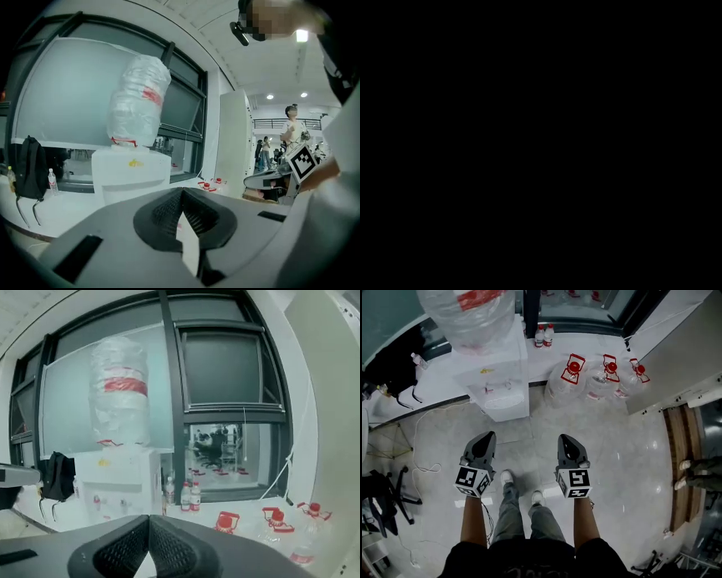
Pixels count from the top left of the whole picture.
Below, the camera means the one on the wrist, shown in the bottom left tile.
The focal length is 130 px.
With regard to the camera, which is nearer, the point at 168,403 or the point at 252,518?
the point at 252,518

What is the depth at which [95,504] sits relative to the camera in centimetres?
37.7

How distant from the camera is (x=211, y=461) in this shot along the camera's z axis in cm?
119.6

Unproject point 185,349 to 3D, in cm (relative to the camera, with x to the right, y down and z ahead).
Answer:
(7.9, -73.8, 105.6)

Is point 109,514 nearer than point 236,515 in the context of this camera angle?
Yes

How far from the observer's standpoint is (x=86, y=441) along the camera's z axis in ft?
3.324

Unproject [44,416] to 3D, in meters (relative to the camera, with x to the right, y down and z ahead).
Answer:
(-1.614, -0.297, 1.013)

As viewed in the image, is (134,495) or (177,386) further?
(177,386)

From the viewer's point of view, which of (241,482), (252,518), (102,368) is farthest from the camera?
(241,482)

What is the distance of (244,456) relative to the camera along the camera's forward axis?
1.208 m

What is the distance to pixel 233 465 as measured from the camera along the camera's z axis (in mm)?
1206

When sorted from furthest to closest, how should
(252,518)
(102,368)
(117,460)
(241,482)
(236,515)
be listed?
(241,482)
(252,518)
(236,515)
(102,368)
(117,460)

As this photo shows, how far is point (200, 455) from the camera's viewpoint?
118.7 cm

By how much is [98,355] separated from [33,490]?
1.643 metres

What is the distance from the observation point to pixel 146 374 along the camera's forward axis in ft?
1.729

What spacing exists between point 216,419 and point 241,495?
0.649 meters

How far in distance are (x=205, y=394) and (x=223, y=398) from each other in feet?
0.489

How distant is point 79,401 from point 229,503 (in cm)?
165.2

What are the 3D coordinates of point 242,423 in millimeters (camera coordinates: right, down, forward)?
(490, -91, 997)

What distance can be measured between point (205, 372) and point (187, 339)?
37.3 cm

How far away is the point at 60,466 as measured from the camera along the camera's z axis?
31.58 inches

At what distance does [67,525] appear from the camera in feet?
1.974

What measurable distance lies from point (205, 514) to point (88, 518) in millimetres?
714
